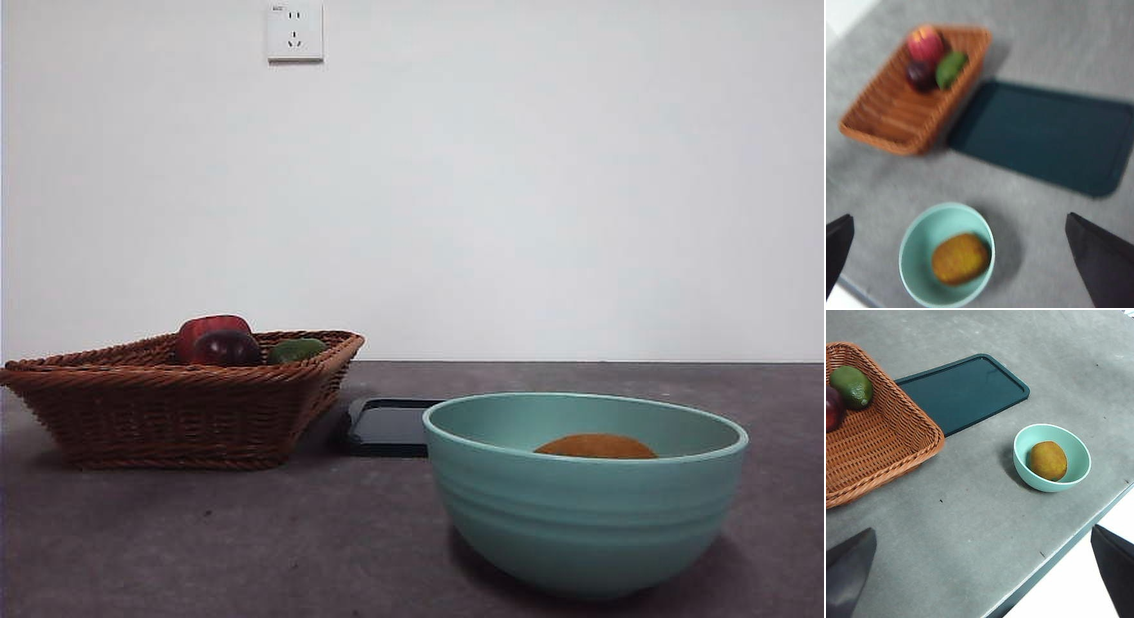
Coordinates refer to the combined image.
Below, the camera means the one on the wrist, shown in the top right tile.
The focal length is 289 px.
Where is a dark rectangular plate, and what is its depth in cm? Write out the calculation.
Position in the image: (1050, 135)
Edge pixels: (968, 102), (1129, 156)
Size in pixels = sqrt((1129 - 968)**2 + (156 - 102)**2) = 170 px
True size ~ 26.9 cm
Depth = focal length * true size / size in pixels = 289 * 26.9 / 170 = 45.7 cm
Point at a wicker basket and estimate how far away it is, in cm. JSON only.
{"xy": [890, 111], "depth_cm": 57.5}
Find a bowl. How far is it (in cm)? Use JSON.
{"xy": [917, 269], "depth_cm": 37.5}
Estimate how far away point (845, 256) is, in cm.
11.5
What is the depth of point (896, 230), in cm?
44.4
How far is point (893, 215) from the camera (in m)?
0.460
